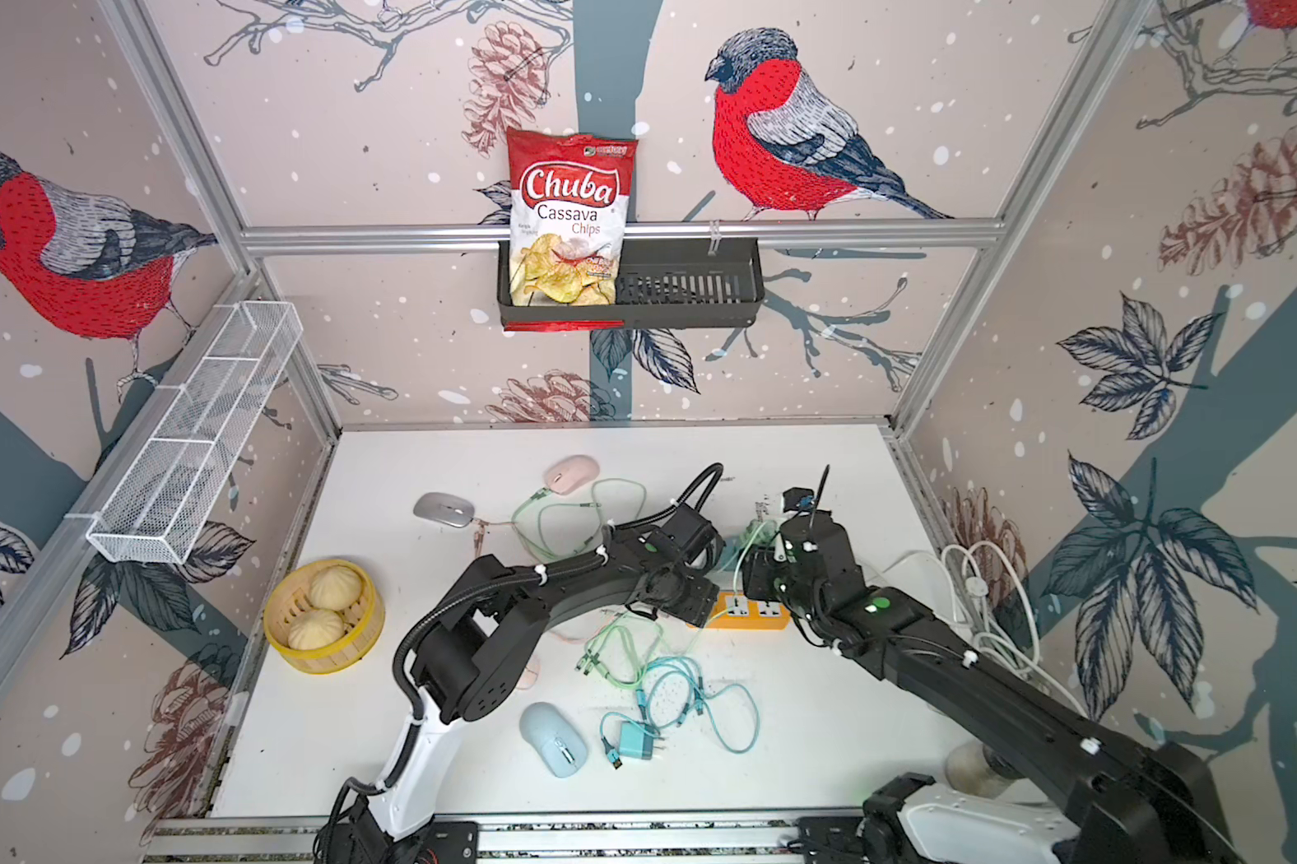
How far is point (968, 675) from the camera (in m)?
0.510
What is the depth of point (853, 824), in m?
0.759
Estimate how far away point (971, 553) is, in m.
1.056
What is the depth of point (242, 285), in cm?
96.1
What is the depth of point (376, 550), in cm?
104.6
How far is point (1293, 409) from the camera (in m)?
0.562
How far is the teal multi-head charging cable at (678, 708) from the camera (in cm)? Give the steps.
Actual size ≈ 22.8 cm
Edge pixels: (600, 718), (755, 698)
Apparent size = √((755 - 600)² + (718 - 698)²) = 156 px
Focal length ≈ 600 px
Depth = focal length × actual size / apparent size = 600 × 22.8 / 156 = 87.7 cm
